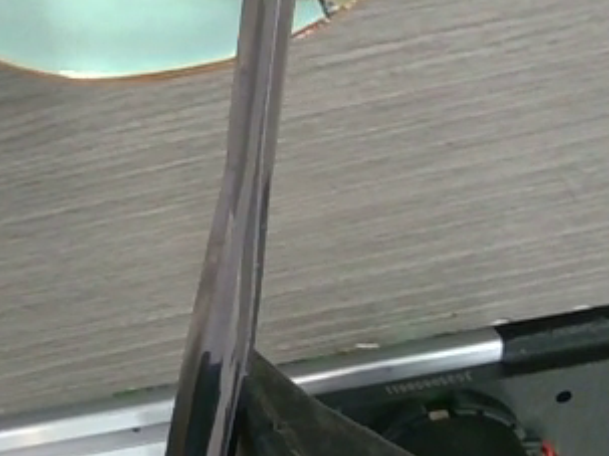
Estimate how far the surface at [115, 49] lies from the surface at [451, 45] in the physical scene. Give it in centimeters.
As the crow flies, the surface at [451, 45] to the surface at [115, 49] is 10.9 cm.

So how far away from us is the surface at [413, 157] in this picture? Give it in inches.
The depth of the surface at [413, 157] is 12.1 in.

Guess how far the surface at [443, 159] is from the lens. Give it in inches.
From the lens, the surface at [443, 159] is about 12.2 in away.

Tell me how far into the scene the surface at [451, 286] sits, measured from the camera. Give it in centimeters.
From the viewpoint of this photo, the surface at [451, 286] is 34.0 cm away.

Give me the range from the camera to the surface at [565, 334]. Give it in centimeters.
The distance between the lens and the surface at [565, 334] is 36.3 cm.

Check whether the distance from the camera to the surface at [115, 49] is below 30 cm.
yes

